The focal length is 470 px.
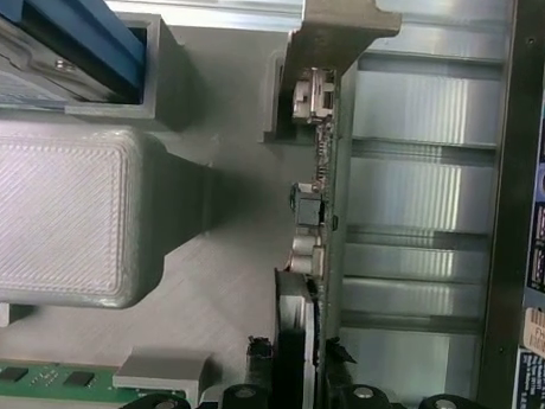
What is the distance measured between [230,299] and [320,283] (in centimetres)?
8.1

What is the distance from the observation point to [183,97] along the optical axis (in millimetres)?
201

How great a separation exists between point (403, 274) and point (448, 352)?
0.04 meters

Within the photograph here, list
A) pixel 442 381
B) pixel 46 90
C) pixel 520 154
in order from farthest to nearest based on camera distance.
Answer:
pixel 442 381
pixel 520 154
pixel 46 90

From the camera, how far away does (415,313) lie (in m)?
0.22

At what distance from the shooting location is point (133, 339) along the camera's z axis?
212mm

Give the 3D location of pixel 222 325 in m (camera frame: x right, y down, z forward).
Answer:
(-0.023, 0.055, 0.212)

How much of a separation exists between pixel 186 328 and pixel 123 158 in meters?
0.16

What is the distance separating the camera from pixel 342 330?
0.713 feet

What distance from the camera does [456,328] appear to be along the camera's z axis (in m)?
0.22

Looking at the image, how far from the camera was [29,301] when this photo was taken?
71mm

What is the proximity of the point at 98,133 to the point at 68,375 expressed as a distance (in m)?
0.17

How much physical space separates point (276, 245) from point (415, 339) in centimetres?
7.9

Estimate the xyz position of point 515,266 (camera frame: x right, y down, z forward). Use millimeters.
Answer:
(105, 27, 199)

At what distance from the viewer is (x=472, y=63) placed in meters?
0.21

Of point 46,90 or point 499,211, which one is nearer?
point 46,90

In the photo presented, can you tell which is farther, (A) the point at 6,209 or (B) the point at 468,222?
(B) the point at 468,222

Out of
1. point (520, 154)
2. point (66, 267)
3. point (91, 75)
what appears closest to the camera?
point (66, 267)

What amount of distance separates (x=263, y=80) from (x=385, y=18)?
12.4 cm

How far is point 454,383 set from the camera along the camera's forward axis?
216 millimetres

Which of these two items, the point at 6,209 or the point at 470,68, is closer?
the point at 6,209

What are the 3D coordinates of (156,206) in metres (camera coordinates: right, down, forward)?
(-0.019, 0.000, 0.078)

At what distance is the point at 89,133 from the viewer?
0.07 m
